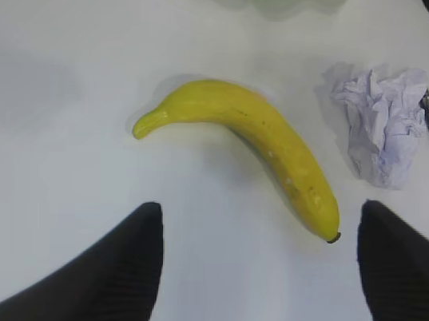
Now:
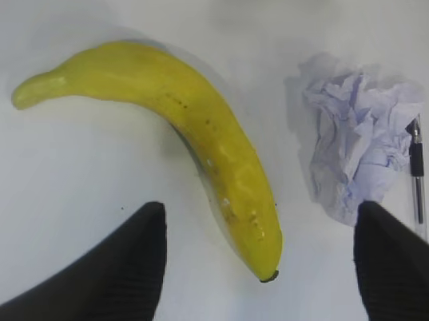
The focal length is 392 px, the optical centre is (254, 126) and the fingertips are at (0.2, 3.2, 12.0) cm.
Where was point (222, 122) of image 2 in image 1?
[273, 121]
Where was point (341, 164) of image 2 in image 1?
[369, 137]
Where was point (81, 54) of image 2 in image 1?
[172, 94]
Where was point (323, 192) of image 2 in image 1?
[363, 168]
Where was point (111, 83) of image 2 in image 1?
[195, 108]
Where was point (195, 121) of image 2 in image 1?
[254, 124]
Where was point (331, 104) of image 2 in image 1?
[352, 97]
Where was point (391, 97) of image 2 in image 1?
[400, 83]
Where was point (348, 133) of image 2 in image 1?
[370, 114]
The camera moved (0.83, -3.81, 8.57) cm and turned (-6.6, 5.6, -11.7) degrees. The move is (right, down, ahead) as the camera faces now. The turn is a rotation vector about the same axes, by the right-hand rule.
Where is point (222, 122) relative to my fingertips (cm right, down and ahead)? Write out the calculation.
Same point in image 1: (273, 121)
Lens distortion: small
With the camera's turn undone = (273, 121) rotated by (6.6, -5.6, 11.7) degrees = (240, 76)
Shift in y = 76 - 122 = -46 px
Pixels from centre = 76 - 126 = -50 px
Depth = (focal length × move down - pixels from centre × move ahead) / shift = (392 × (-3.81) - (-50) × 8.57) / (-46) = (-1493.52 - (-428.5)) / (-46) = -1065.02 / (-46) = 23.2 cm
Right of the camera = (x - centre x) × depth / focal length = (222 - 254) × 23.2 / 392 = -1.9 cm
Down from the camera = (y - centre y) × depth / focal length = (122 - 126) × 23.2 / 392 = -0.2 cm
Offset = (right, down, depth) - fingertips = (-1.9, -0.2, 23.2) - (0.2, 3.2, 12.0) = (-2.1, -3.4, 11.2) cm
Between the fingers? no
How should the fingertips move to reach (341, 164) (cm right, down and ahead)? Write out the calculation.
Same point in image 1: (369, 137)
Lens distortion: small
With the camera's turn undone = (369, 137) rotated by (6.6, -5.6, 11.7) degrees = (329, 111)
Shift in y = 111 - 164 = -53 px
Pixels from centre = 111 - 126 = -15 px
Depth = (focal length × move down - pixels from centre × move ahead) / shift = (392 × (-3.81) - (-15) × 8.57) / (-53) = (-1493.52 - (-128.55)) / (-53) = -1364.97 / (-53) = 25.8 cm
Right of the camera = (x - centre x) × depth / focal length = (341 - 254) × 25.8 / 392 = 5.7 cm
Down from the camera = (y - centre y) × depth / focal length = (164 - 126) × 25.8 / 392 = 2.5 cm
Offset = (right, down, depth) - fingertips = (5.7, 2.5, 25.8) - (0.2, 3.2, 12.0) = (5.5, -0.7, 13.8) cm
Between the fingers? no
